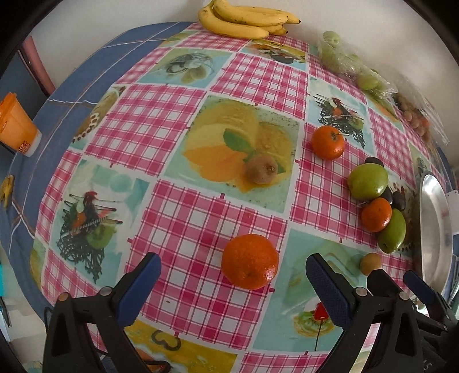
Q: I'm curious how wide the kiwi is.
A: 2.8cm.
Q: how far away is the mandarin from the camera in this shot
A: 14.4cm.
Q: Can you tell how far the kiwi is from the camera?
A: 13.5cm.
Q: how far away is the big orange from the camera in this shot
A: 10.4cm.
